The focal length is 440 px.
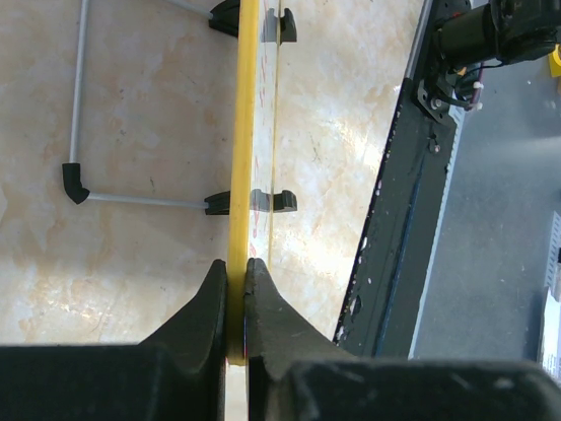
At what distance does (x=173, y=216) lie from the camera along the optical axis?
31.3 cm

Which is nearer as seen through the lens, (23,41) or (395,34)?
(23,41)

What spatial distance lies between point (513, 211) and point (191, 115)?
57.7cm

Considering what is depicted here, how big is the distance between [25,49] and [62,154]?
2.59 inches

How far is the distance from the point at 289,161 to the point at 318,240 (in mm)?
80

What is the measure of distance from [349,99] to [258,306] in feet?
1.274

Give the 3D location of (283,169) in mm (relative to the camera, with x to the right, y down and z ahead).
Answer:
(2, -36, 390)

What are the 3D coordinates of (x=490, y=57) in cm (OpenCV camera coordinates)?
(24.1, -17.7, 52.9)

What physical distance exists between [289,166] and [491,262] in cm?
40.2

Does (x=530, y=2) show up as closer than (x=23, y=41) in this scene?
No

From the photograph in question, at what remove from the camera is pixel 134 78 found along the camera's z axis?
29.6 cm

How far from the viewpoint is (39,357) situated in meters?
0.031

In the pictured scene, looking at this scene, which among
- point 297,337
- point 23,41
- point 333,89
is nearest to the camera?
point 297,337

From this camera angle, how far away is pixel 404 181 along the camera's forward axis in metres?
0.512

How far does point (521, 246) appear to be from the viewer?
28.53 inches

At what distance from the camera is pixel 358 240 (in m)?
0.458

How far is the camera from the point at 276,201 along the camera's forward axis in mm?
342

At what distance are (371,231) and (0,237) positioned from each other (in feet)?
1.135

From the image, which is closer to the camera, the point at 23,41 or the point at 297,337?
the point at 297,337

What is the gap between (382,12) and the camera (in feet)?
1.647

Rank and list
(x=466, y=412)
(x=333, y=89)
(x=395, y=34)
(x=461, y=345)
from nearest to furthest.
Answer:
(x=466, y=412) → (x=333, y=89) → (x=395, y=34) → (x=461, y=345)

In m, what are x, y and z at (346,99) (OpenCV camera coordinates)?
(0.066, -0.112, 0.452)

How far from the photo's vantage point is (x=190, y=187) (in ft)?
1.061
